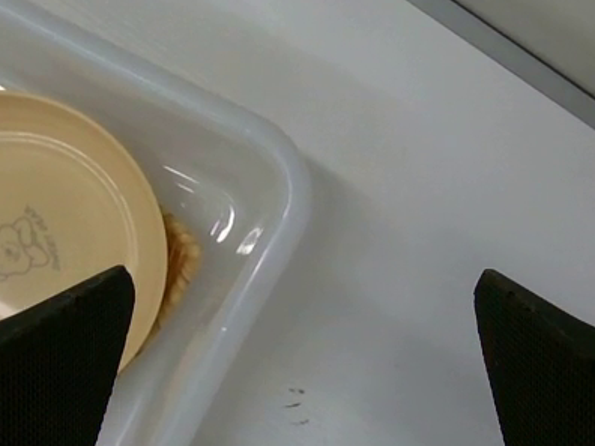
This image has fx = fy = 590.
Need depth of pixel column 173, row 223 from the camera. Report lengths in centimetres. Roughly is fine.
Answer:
38 centimetres
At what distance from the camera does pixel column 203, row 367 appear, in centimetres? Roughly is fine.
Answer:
29 centimetres
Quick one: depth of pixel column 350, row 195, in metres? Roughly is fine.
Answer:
0.43 metres
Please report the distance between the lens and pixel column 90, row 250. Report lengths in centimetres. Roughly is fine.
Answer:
38 centimetres
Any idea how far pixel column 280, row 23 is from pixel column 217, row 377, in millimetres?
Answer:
262 millimetres
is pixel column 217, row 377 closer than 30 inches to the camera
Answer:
Yes
